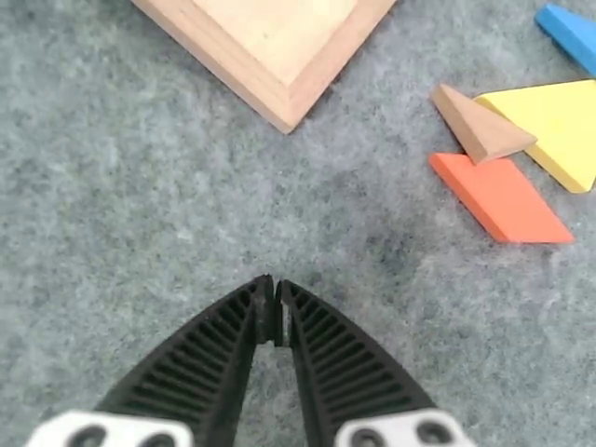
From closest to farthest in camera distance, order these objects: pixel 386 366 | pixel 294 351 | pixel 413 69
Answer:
1. pixel 386 366
2. pixel 294 351
3. pixel 413 69

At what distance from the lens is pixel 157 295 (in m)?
0.132

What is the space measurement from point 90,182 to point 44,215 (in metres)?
0.016

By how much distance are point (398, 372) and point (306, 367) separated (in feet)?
0.064

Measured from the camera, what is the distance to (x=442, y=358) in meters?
0.165

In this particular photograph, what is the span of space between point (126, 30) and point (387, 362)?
12.3cm

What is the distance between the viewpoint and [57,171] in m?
0.124

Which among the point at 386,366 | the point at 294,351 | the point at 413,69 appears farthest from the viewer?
the point at 413,69

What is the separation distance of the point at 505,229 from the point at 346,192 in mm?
68

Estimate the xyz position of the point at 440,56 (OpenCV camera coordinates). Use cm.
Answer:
(6.0, -6.6, 17.3)

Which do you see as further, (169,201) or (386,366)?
(169,201)

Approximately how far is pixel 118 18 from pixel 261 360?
4.65 inches

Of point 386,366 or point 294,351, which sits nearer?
point 386,366

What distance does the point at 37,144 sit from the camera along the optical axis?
0.123 meters

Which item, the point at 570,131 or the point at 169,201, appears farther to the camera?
the point at 570,131

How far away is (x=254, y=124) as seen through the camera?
14.5 cm

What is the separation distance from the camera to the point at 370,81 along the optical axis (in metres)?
0.162

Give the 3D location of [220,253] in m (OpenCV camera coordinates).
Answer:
(-0.024, 0.012, 0.139)

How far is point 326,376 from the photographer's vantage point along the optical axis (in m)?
0.090

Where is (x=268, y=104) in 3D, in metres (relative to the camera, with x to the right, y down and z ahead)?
(-0.008, -0.037, 0.138)

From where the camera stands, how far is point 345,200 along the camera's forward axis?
155 mm

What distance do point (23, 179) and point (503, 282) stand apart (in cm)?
17.7

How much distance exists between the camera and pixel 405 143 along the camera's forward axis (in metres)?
0.166
